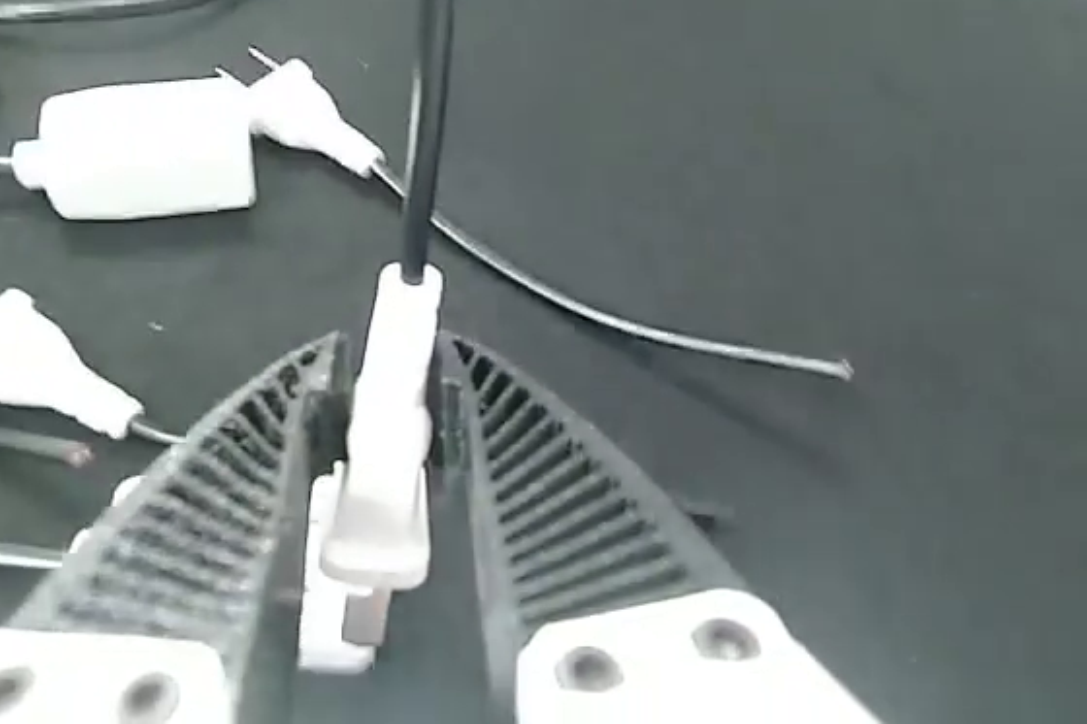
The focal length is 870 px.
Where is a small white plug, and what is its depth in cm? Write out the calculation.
Position in the image: (292, 107)
Edges: (274, 139), (327, 93)
Apparent span = sqrt((327 - 274)^2 + (139 - 93)^2) = 70 px
True span ≈ 1.8 cm
Depth = focal length * true span / apparent span = 870 * 1.8 / 70 = 22.4 cm
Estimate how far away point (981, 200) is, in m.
0.243
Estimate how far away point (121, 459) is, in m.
0.178
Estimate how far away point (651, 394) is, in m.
0.198
